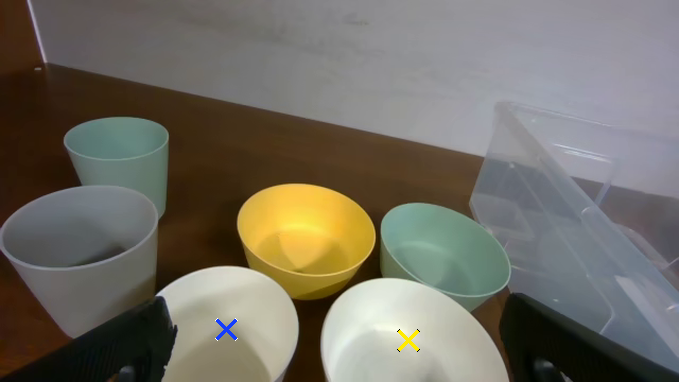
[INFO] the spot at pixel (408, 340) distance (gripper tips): 20.0 centimetres
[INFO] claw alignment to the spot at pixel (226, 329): left by 7.1 centimetres and down by 10.0 centimetres
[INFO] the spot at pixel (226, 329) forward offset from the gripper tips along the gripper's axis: 8.5 centimetres
